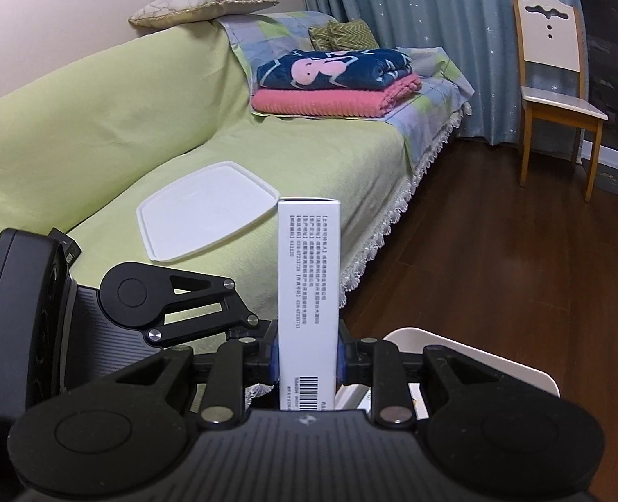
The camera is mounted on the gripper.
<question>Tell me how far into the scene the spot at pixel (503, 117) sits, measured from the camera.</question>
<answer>I'd say 1.293 metres.</answer>
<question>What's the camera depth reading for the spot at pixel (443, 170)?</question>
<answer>1.312 metres, roughly.</answer>
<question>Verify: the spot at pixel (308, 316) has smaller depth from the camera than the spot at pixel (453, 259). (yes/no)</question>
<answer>Yes.</answer>
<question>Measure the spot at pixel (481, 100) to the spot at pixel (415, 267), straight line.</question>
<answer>The distance is about 1.125 metres.</answer>
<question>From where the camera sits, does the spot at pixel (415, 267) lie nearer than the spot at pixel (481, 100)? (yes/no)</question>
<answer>Yes.</answer>
